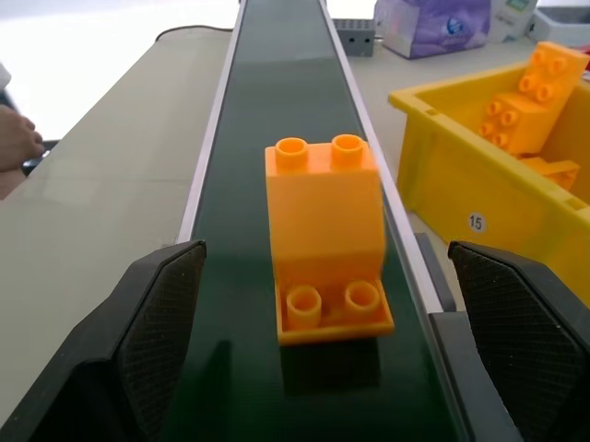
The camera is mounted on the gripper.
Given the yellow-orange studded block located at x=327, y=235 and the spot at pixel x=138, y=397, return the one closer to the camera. the spot at pixel x=138, y=397
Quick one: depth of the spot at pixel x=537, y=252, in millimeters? roughly 166 millimeters
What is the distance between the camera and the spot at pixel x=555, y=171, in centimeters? roughly 23.2 centimeters
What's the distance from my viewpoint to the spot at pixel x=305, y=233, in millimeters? roughly 97 millimeters
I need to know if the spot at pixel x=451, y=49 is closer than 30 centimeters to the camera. no
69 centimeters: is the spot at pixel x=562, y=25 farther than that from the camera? no
